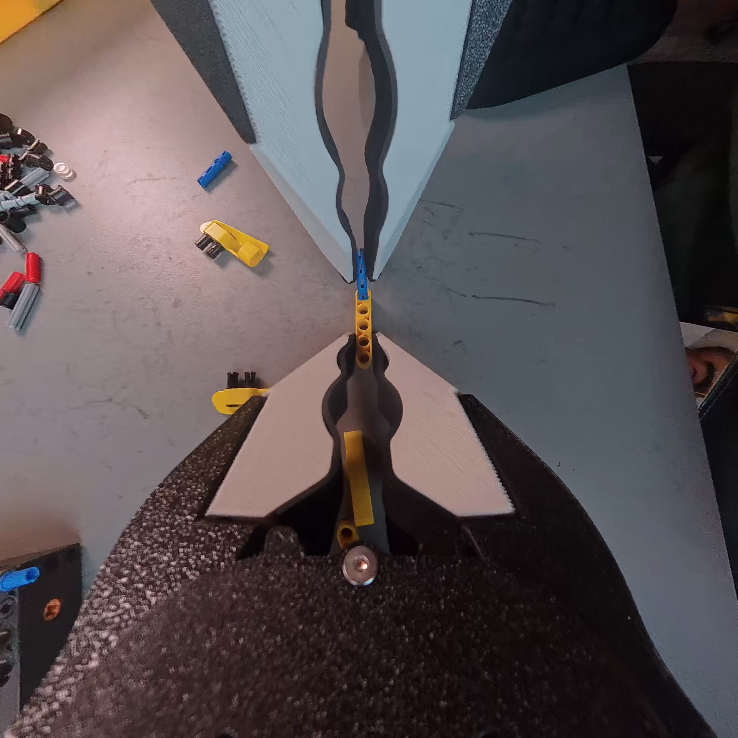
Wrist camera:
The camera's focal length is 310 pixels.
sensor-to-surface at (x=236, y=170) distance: 17.5 centimetres
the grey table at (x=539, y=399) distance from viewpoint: 14.9 centimetres
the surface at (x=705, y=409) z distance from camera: 15.2 centimetres
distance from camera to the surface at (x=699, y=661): 12.6 centimetres
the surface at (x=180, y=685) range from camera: 4.0 centimetres
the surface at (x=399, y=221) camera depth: 11.7 centimetres
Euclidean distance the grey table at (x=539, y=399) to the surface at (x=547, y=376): 1.3 centimetres
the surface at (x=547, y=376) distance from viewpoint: 15.2 centimetres
